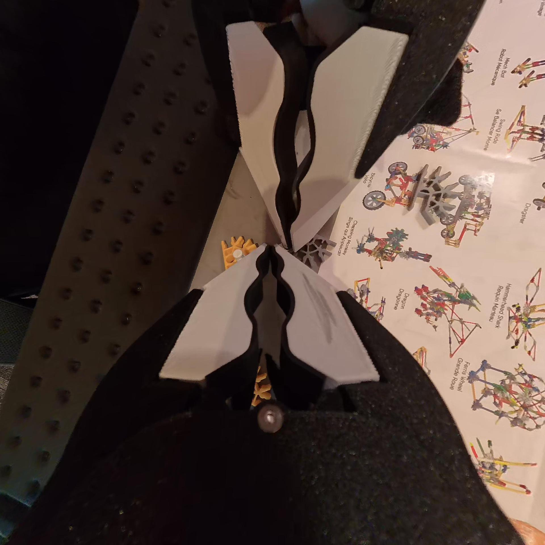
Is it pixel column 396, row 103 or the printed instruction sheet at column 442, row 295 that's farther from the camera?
The farther one is the printed instruction sheet at column 442, row 295.
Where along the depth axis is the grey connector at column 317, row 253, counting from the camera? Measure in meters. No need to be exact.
Around 0.16 metres.
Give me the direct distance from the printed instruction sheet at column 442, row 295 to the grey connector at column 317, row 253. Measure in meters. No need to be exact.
Estimated: 0.08 metres.
